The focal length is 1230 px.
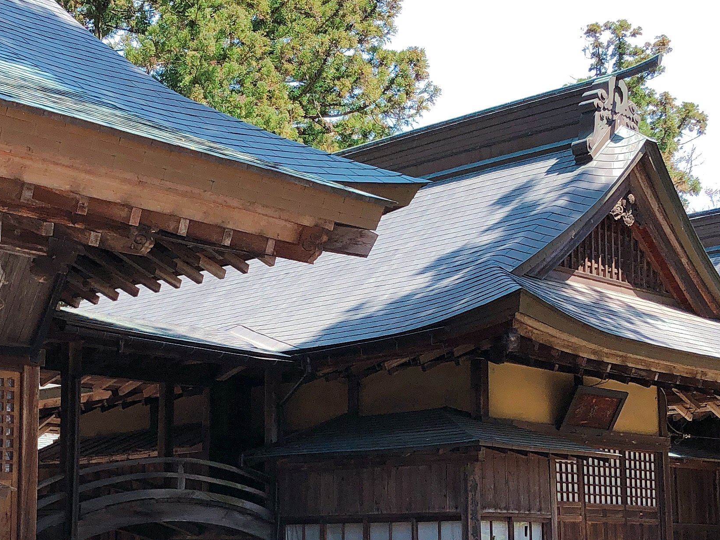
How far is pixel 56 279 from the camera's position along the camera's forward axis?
9999mm

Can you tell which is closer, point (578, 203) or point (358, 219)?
point (358, 219)

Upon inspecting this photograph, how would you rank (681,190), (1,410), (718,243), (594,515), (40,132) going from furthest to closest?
(681,190), (718,243), (594,515), (1,410), (40,132)

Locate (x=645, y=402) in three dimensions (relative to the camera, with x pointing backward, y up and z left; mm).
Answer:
(-16433, -1776, -3793)

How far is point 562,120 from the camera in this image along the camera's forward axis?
1753cm

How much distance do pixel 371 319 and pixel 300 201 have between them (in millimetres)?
6986

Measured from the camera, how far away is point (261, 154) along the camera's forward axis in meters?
8.00

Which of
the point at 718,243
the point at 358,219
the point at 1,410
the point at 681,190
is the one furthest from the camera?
the point at 681,190

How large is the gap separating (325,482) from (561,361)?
10.1 feet

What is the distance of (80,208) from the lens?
7.32 metres

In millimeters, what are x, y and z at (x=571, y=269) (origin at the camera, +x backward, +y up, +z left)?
(-15644, -19, -2640)

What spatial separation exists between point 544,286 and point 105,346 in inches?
208

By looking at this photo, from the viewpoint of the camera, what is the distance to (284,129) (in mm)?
28343

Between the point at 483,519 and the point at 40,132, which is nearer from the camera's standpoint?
the point at 40,132

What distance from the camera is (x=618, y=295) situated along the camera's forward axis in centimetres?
1626

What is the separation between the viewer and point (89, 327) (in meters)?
11.5

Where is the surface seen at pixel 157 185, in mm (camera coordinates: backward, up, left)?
(-7154, 475, 1168)

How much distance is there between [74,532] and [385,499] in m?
3.56

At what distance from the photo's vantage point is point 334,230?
8.20 meters

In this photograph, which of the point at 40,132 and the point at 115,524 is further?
the point at 115,524

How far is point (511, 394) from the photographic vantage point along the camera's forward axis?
46.9 ft

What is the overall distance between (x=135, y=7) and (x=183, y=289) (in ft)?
30.8

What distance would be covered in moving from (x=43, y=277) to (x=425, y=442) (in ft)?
17.4
